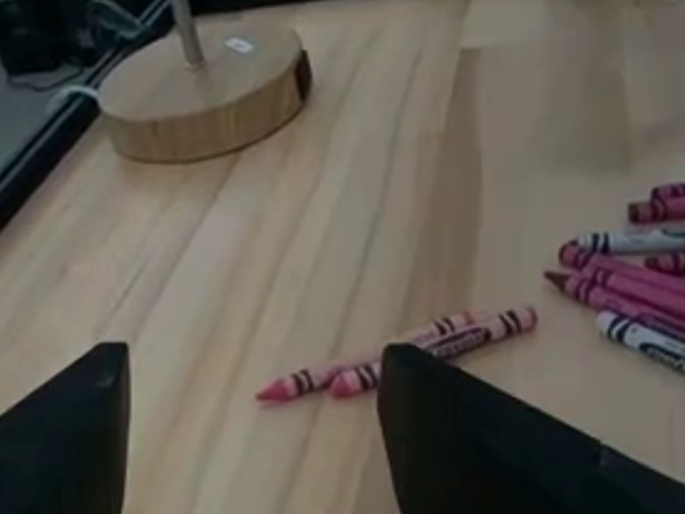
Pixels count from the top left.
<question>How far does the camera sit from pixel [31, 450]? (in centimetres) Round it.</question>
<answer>Roughly 7 cm from the viewpoint.</answer>
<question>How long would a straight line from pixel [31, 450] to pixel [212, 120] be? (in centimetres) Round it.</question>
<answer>Just about 42 cm.</answer>
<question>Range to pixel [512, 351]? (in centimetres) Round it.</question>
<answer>33 cm, roughly.</answer>
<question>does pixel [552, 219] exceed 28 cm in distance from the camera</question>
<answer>Yep.</answer>
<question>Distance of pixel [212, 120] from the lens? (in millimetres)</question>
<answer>I'd say 474 mm.</answer>
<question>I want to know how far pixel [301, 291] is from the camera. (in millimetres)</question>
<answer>It's about 372 mm away.</answer>
